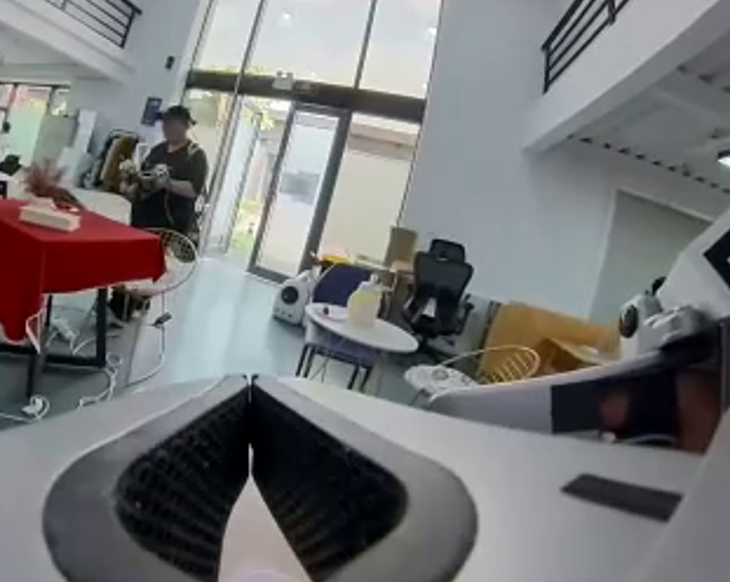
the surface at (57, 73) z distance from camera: 3.65 m
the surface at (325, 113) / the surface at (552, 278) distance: 3.30 m
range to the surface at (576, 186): 3.85 m
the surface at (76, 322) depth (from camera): 1.68 m
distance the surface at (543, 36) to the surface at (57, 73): 7.32 m
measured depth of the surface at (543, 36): 3.56 m
